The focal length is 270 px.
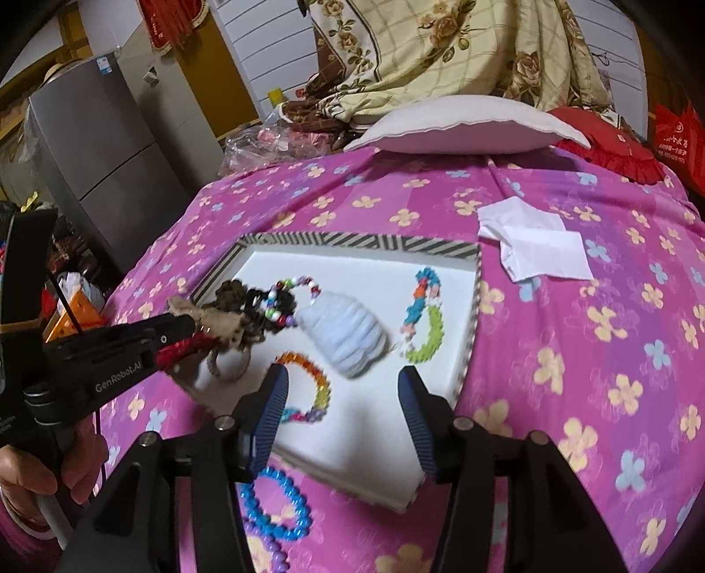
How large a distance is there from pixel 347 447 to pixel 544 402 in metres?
0.15

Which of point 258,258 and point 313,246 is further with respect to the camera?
point 258,258

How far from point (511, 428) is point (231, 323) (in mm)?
265

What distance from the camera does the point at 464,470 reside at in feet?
0.18

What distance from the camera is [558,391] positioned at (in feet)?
0.47

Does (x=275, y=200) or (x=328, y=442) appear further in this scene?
(x=275, y=200)

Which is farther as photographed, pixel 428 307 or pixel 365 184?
pixel 365 184

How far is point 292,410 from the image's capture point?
21.0cm

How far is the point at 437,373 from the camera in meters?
0.20

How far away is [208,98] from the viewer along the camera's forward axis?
0.96 m

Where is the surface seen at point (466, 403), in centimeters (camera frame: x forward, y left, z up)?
(17.1, -9.2, -7.4)

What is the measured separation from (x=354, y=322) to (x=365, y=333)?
12mm

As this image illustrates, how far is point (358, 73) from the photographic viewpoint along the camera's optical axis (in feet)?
2.24

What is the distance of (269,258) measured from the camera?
0.38 m

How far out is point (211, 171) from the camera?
56.21 inches

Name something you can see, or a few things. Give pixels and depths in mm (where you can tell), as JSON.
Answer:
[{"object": "orange rainbow bracelet", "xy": [315, 384]}, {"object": "pale blue fluffy scrunchie", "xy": [348, 331], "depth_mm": 200}, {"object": "flower-bead bracelet", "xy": [423, 315]}, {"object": "blue bead bracelet", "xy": [278, 507]}, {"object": "grey fridge", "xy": [102, 168]}]

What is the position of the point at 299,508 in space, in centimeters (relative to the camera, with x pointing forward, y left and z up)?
(15.3, 3.0, -15.1)

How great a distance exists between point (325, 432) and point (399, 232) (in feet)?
0.82
